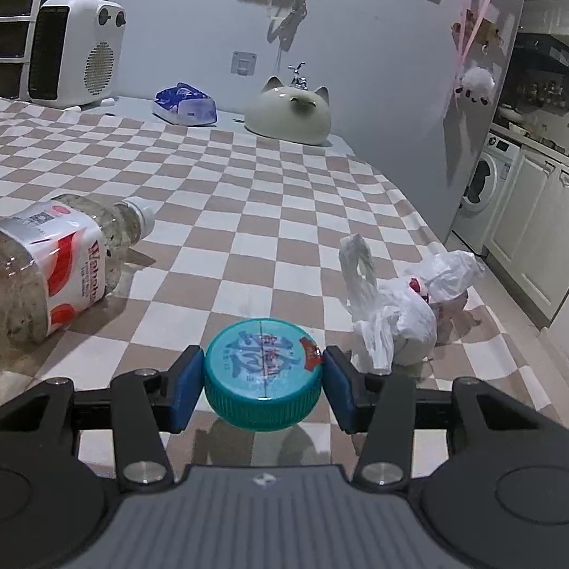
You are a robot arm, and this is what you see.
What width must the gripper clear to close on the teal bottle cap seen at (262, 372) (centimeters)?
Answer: About 3.9 centimeters.
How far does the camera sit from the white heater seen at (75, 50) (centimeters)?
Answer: It's 59.8 centimeters away.
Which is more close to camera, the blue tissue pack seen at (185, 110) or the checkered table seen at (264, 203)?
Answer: It's the checkered table.
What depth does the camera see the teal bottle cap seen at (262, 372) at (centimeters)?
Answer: I'd estimate 13.1 centimeters.
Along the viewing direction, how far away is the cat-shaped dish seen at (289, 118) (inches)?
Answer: Close to 28.7 inches.
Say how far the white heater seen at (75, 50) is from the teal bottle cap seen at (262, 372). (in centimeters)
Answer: It comes to 71.2 centimeters.
